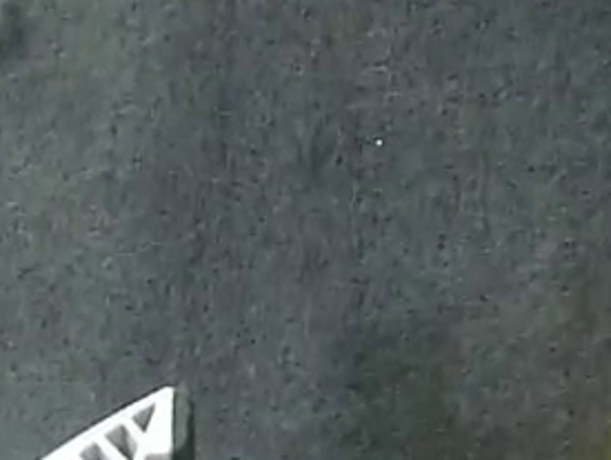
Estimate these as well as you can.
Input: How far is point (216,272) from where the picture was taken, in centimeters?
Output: approximately 16.0 cm
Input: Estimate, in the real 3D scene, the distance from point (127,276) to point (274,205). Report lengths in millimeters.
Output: approximately 26 mm
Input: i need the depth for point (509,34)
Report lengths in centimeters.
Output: approximately 16.0 cm
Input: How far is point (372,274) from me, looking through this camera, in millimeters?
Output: approximately 155 mm
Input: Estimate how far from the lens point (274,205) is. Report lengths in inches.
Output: approximately 6.3 in
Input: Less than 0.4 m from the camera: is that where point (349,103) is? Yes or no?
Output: yes
